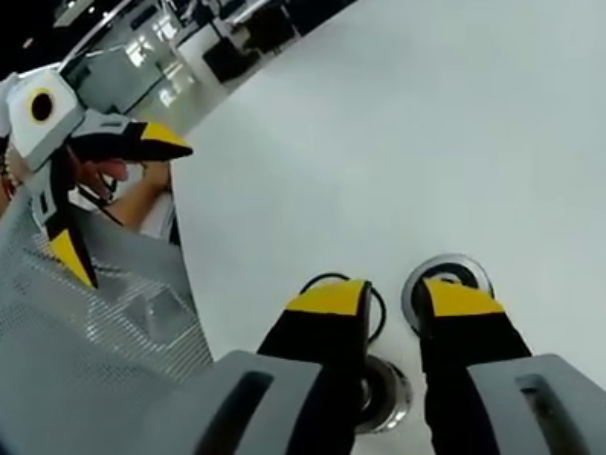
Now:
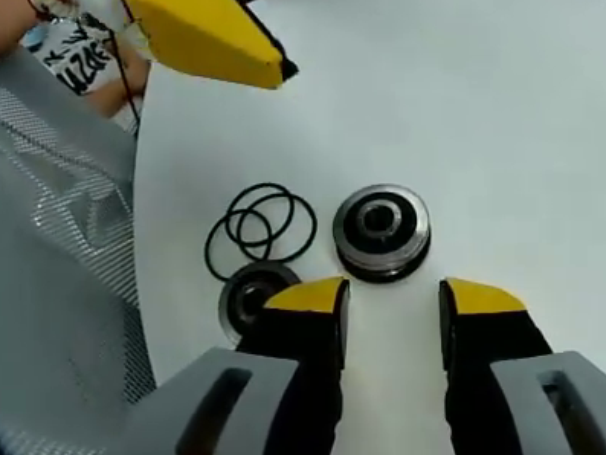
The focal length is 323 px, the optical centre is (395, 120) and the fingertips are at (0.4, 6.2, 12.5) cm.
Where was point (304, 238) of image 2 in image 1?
[378, 319]
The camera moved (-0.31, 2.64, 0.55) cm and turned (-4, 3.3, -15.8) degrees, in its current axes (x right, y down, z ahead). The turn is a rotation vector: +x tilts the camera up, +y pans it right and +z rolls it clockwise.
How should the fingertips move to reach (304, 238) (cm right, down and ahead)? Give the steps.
Match in image 1: (378, 319)
Lens distortion: too large to triangulate
Estimated depth: about 15.2 cm
Right of the camera: about -4.6 cm
Down from the camera: about 6.0 cm
Offset = (right, down, depth) - fingertips = (-4.6, 6.0, 15.2) - (0.4, 6.2, 12.5) = (-5.0, -0.2, 2.7) cm
If I closed now, would that point be between the fingertips? no
